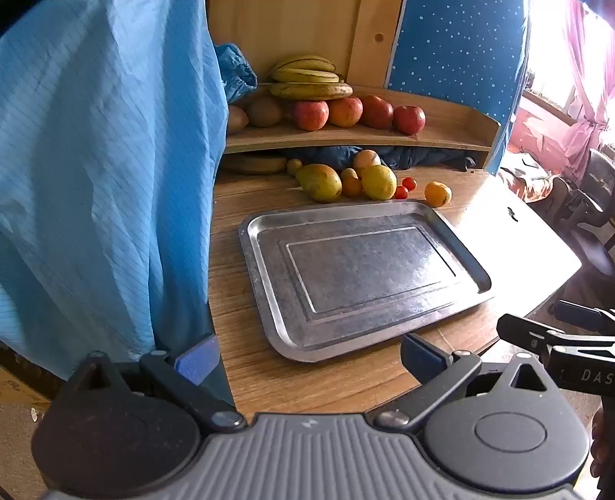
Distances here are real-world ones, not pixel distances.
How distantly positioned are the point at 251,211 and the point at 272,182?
0.079 meters

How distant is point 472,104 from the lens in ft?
1.858

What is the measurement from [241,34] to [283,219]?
0.322m

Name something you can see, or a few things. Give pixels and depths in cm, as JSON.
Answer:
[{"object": "blue garment", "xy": [100, 173], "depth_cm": 14.3}, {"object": "yellow lemon", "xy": [379, 182], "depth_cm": 39.0}, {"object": "shelf rest bananas", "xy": [308, 79], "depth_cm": 37.5}, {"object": "empty steel tray", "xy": [269, 277], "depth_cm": 29.7}, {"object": "mango", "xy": [320, 182], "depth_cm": 36.9}]

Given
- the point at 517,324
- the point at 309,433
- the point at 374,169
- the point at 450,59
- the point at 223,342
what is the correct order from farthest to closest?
1. the point at 450,59
2. the point at 374,169
3. the point at 223,342
4. the point at 517,324
5. the point at 309,433

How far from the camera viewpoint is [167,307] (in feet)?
0.887

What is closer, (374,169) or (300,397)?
(300,397)

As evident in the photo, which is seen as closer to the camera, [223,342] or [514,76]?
[223,342]

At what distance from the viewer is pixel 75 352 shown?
9.93 inches

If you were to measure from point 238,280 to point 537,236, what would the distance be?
0.558 meters

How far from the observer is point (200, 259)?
25.7 cm

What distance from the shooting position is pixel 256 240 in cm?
33.0

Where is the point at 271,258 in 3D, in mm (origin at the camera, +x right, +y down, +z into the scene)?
(-45, -11, 315)

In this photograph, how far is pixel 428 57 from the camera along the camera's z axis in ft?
1.445

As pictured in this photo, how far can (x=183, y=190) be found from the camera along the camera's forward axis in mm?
248

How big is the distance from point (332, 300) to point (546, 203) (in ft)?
7.355

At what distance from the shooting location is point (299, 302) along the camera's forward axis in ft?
0.924

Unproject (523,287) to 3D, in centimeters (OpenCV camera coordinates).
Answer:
(31.6, 2.8, 33.8)
